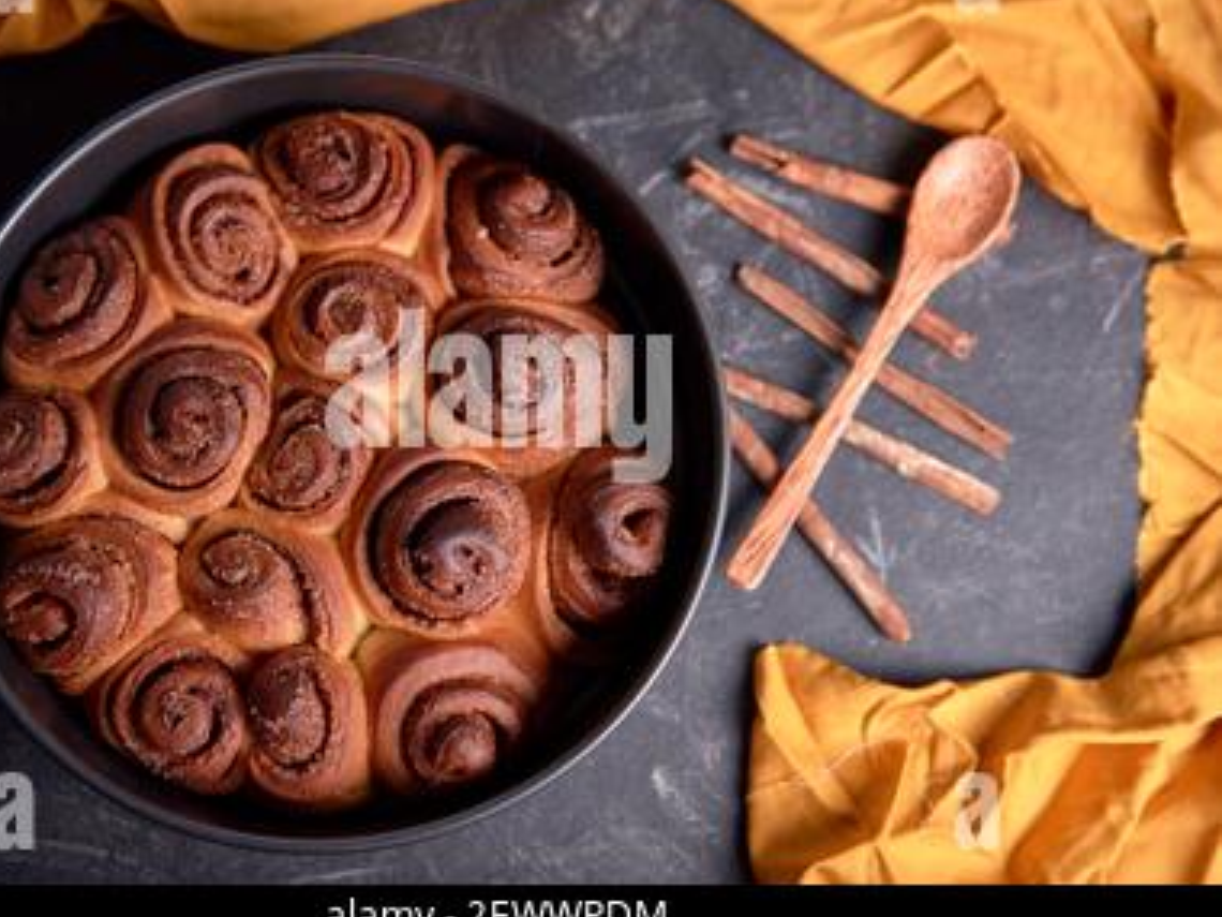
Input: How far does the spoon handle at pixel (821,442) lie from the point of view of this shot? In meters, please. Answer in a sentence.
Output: The spoon handle at pixel (821,442) has a depth from the camera of 0.829 meters.
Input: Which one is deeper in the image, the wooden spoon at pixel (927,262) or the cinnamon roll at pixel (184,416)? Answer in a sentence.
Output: In this photo, of the cinnamon roll at pixel (184,416) and the wooden spoon at pixel (927,262), the more distant one is the wooden spoon.
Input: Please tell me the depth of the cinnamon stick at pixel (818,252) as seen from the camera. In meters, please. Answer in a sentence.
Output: The cinnamon stick at pixel (818,252) sits 0.849 meters from the camera.
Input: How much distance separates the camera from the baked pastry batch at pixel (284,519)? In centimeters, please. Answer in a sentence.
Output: The baked pastry batch at pixel (284,519) has a depth from the camera of 71.1 centimeters.
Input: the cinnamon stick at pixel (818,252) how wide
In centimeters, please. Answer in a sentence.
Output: Edge to edge, the cinnamon stick at pixel (818,252) spans 1.1 centimeters.
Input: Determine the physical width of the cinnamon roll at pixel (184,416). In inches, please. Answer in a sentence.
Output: The real width of the cinnamon roll at pixel (184,416) is roughly 2.3 inches.
